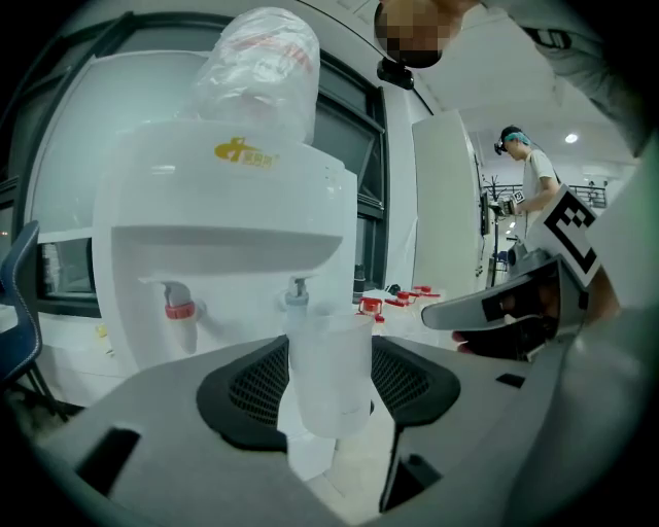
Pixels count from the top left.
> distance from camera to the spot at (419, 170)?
Its depth is about 0.996 metres.
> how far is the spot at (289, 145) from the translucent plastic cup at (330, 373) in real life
Estimated: 0.205 metres.
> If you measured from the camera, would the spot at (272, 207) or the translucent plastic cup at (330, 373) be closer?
Looks like the translucent plastic cup at (330, 373).
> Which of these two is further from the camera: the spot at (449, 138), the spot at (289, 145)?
The spot at (449, 138) is deeper.
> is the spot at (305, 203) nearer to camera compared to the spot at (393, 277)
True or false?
True.
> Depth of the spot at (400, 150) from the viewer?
About 1.102 metres.
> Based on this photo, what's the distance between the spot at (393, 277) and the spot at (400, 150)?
Around 1.093 metres.
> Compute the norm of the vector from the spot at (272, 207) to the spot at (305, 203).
It's about 0.036 metres.
